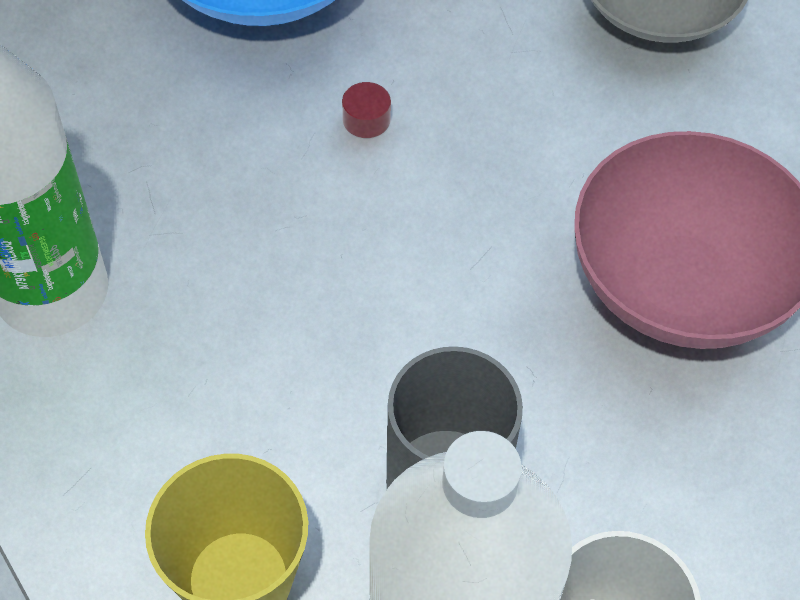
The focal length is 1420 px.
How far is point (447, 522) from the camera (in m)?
0.567
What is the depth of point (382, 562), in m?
0.603
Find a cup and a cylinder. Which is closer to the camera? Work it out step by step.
Cup: pixel (227, 530), depth ≈ 85.5 cm
Cylinder: pixel (366, 109), depth ≈ 100.7 cm
Depths: 85.5 < 100.7
Closer: cup
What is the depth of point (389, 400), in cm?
79.2
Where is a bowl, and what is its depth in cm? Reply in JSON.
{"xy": [692, 238], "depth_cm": 97.6}
